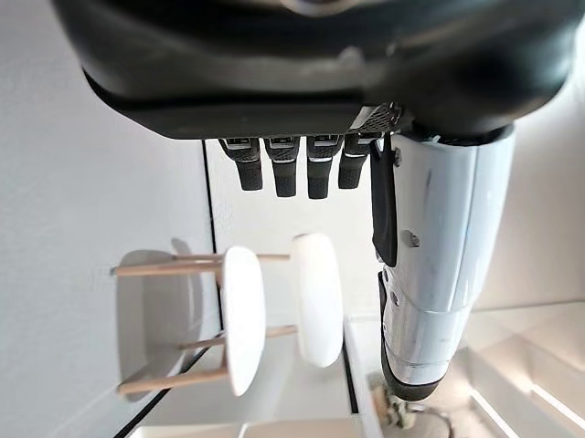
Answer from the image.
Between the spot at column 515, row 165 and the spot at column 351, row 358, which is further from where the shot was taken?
the spot at column 515, row 165

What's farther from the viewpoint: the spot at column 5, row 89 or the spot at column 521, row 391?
the spot at column 521, row 391

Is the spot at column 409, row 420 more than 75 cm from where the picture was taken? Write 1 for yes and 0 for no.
1

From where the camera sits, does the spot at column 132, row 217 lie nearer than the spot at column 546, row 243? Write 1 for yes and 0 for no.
1

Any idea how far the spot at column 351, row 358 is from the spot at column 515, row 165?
108.9 cm

